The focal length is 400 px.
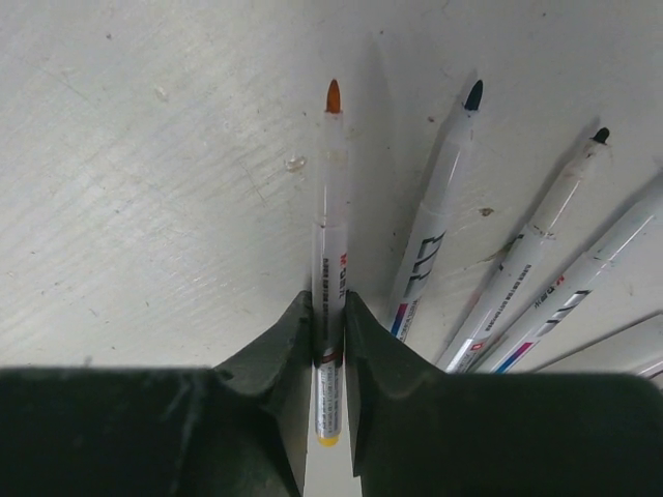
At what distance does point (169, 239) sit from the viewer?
13.9 centimetres

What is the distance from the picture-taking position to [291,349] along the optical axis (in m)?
0.090

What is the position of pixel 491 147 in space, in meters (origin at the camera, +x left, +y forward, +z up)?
(-0.045, 0.113, 0.029)

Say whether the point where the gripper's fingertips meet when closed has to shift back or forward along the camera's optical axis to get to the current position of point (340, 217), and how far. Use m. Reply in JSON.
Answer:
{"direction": "back", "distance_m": 0.029}

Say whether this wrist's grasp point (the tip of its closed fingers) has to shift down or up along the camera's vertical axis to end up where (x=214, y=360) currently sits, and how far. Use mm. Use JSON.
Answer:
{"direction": "down", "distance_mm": 31}

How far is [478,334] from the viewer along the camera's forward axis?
5.73 inches

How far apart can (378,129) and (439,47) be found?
0.025 meters

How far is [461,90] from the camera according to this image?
104 millimetres

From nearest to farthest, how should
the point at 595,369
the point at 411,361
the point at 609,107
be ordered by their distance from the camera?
the point at 411,361
the point at 609,107
the point at 595,369

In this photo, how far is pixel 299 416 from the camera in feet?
0.332

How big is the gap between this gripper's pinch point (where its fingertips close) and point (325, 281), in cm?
2.3

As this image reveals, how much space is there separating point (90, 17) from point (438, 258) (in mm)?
119

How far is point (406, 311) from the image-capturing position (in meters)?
0.141

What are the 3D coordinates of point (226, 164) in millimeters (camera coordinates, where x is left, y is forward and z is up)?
(32, 121, 26)

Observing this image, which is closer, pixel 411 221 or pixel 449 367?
pixel 411 221

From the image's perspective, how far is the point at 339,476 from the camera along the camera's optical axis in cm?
23.6

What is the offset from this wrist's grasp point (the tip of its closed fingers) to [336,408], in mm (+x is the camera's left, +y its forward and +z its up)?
(-3, 1, -41)

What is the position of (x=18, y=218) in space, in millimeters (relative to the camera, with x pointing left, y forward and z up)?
(108, 137, 11)

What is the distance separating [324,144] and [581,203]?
80 mm

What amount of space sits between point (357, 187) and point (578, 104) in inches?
2.47

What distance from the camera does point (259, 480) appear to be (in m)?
0.062

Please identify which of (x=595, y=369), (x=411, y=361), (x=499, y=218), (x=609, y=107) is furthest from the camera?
(x=595, y=369)

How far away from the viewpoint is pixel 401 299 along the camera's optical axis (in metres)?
0.139

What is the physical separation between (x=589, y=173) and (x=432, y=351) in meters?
0.089

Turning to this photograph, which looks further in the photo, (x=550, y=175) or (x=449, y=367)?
(x=449, y=367)

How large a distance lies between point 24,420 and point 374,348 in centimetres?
6.9

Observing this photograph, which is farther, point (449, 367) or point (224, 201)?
point (449, 367)
